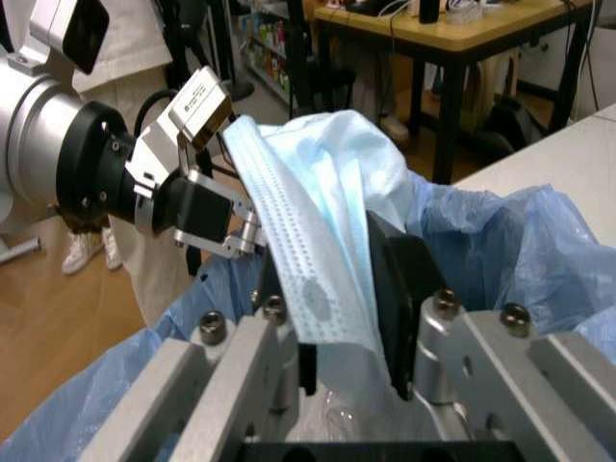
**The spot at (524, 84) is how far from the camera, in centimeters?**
237.2 centimeters.

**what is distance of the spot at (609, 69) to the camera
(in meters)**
1.642 meters or so.

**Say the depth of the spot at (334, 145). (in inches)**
It's about 5.5 inches away.

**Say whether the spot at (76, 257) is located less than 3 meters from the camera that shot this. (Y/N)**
Y.

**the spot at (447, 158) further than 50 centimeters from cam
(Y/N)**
Y.

